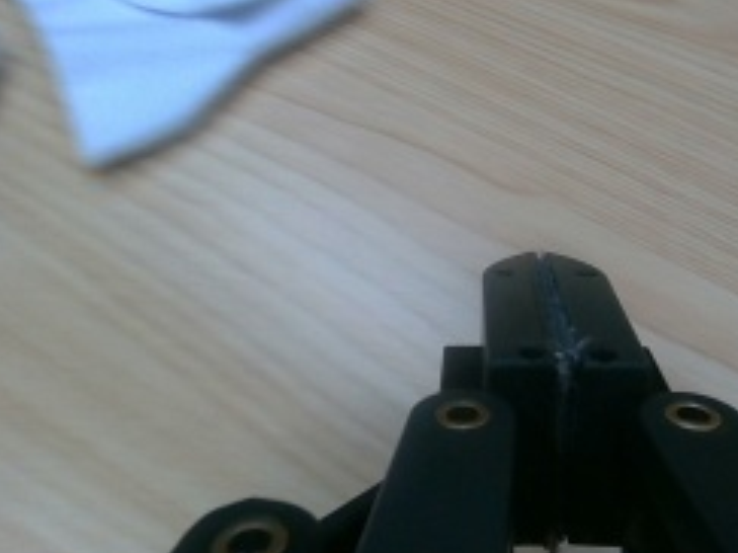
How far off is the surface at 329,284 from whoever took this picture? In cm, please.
The surface at 329,284 appears at a camera distance of 15.2 cm.
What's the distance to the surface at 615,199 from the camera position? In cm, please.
The distance from the camera to the surface at 615,199 comes out to 15.9 cm.
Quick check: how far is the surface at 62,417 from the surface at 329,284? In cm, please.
Between the surface at 62,417 and the surface at 329,284, the distance is 5.9 cm.
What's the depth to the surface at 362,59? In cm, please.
The camera depth at the surface at 362,59 is 19.0 cm.
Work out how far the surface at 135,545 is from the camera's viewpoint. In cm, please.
From where the picture was taken, the surface at 135,545 is about 12.6 cm away.
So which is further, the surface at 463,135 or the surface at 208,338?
When the surface at 463,135 and the surface at 208,338 are compared by camera distance, the farther is the surface at 463,135.
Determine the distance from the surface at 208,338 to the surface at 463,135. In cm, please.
A string stretched from the surface at 208,338 to the surface at 463,135 would measure 8.1 cm.
